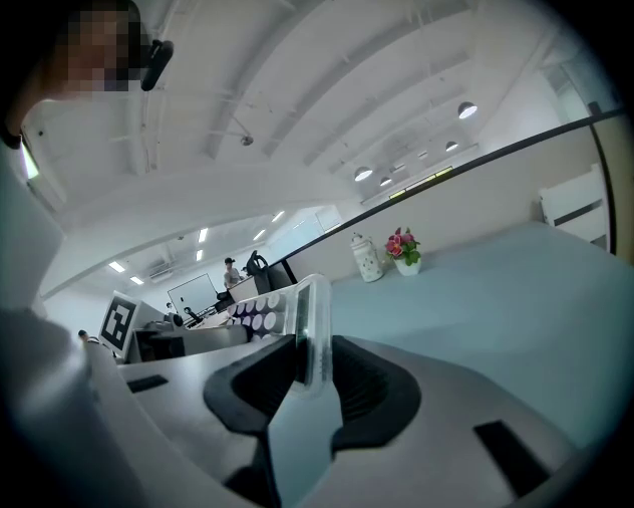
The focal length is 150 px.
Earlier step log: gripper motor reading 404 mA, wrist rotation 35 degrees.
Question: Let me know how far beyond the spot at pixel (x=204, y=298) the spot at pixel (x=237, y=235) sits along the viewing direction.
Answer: about 5.7 feet

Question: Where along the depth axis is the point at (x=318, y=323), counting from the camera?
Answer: about 0.3 feet

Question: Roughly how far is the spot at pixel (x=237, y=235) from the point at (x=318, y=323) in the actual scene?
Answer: about 19.4 feet

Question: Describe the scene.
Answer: A black two-fingered gripper holds a clear plastic item above a table in a large white office-like room. A potted flower and a white decorative container stand on the table near a low partition. A person with a blurred face is at the upper left, and another person is in the background.

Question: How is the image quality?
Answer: Slightly soft, with fisheye distortion and dark corners.

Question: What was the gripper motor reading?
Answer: The gripper motor reading was 404 mA.

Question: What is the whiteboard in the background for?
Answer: It is used for writing and drawing with erasable markers.

